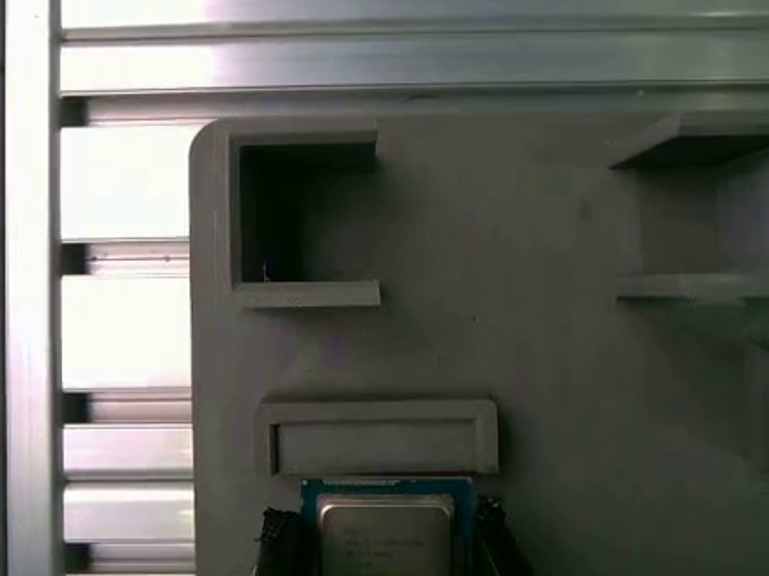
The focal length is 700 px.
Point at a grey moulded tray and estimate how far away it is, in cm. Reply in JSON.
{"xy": [737, 190], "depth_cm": 16.6}
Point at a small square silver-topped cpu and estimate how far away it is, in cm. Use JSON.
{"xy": [383, 544], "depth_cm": 14.6}
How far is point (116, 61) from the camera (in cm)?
19.0
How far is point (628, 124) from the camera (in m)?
0.180
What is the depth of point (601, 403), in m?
0.178
